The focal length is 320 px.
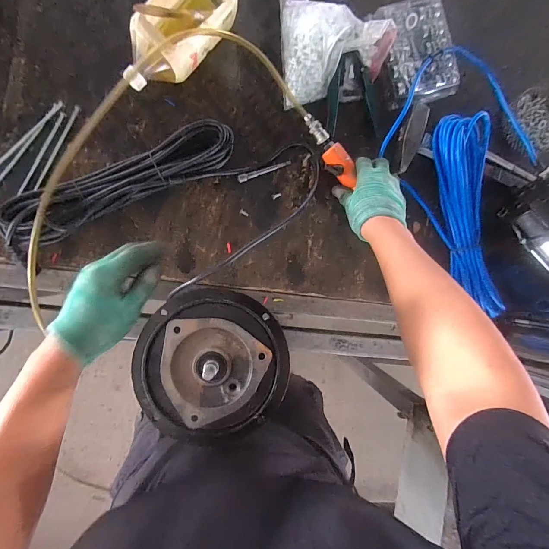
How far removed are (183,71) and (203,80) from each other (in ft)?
0.16

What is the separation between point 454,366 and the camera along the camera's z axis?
0.32 metres

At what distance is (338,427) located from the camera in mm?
1461

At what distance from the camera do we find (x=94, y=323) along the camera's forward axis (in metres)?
0.33

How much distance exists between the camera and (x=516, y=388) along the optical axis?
0.28 m

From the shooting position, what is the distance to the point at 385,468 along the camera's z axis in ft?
4.92

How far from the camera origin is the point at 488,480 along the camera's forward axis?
22.8 centimetres

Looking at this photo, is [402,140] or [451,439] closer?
[451,439]

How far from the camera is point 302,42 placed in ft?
1.69

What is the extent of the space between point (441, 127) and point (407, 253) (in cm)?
30.5

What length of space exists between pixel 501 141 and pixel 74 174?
79.2 cm

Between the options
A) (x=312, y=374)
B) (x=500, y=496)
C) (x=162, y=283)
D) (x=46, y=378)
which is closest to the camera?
(x=500, y=496)

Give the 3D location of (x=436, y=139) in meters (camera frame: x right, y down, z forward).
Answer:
(0.291, -0.244, 0.575)

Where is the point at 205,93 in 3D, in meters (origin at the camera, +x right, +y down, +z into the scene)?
(-0.117, -0.309, 0.546)

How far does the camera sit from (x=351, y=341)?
1.958ft

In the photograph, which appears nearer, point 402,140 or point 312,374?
point 402,140

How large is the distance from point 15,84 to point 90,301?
1.382 ft

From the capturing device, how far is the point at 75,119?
51.4 cm

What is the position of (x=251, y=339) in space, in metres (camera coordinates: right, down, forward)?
(-0.021, 0.061, 0.300)

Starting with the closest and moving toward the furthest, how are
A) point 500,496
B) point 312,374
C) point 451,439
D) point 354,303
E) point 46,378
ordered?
point 500,496, point 451,439, point 46,378, point 354,303, point 312,374

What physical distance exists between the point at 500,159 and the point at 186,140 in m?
0.61

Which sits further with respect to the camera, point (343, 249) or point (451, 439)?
point (343, 249)

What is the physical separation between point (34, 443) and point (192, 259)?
12.36 inches
